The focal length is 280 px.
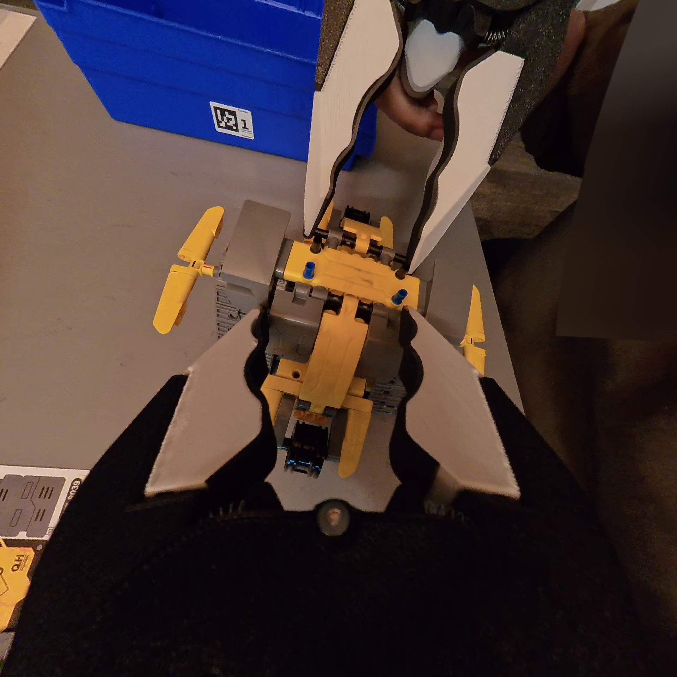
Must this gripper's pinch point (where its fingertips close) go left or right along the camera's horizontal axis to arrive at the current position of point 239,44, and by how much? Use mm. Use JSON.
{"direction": "left", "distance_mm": 81}

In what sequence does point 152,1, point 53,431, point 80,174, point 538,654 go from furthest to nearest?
point 152,1 > point 80,174 > point 53,431 > point 538,654

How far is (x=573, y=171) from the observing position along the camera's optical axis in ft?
0.914

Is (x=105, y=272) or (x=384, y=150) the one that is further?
(x=384, y=150)

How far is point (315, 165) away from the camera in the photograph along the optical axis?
0.467ft

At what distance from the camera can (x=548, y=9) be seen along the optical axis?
11.8cm

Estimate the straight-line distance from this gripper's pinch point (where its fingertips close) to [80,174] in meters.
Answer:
0.320

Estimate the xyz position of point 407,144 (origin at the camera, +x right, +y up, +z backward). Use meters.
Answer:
(0.093, 0.262, -0.383)

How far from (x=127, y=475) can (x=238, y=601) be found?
0.127 ft

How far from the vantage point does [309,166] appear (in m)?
0.144

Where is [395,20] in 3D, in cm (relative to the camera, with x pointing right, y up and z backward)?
(2.4, 13.4, -12.0)

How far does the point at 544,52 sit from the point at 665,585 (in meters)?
0.321

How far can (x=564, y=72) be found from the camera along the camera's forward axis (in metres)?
0.232

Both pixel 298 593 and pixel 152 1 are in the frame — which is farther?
pixel 152 1

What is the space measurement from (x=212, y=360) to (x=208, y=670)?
0.244 feet

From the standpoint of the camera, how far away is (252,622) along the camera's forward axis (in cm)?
4.0

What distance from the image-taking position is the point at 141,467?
0.064 metres

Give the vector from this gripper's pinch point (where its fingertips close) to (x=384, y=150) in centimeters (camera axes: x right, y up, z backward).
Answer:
(6.0, 23.1, -21.9)

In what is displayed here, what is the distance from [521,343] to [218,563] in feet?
1.070

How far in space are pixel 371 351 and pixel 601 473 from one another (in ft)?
0.726

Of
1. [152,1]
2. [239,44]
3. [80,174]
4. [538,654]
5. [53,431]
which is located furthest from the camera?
[152,1]

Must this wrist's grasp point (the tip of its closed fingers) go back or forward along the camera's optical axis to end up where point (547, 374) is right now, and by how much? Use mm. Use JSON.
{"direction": "forward", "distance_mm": 114}

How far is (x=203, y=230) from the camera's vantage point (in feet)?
0.582

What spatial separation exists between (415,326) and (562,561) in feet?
0.265

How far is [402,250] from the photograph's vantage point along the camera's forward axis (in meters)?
0.317

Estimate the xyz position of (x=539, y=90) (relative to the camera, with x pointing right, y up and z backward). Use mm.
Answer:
(90, 112, -128)
